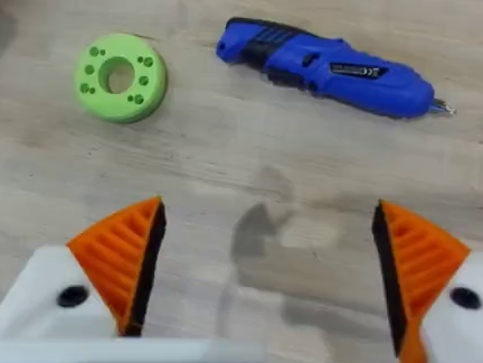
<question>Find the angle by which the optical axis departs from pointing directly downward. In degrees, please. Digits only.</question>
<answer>9</answer>
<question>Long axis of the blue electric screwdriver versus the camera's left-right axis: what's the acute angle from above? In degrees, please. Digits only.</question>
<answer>22</answer>
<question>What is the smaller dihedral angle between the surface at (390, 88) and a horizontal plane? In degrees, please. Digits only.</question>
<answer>15</answer>
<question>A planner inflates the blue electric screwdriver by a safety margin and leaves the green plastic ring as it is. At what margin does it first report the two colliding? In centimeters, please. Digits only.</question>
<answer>5.5</answer>
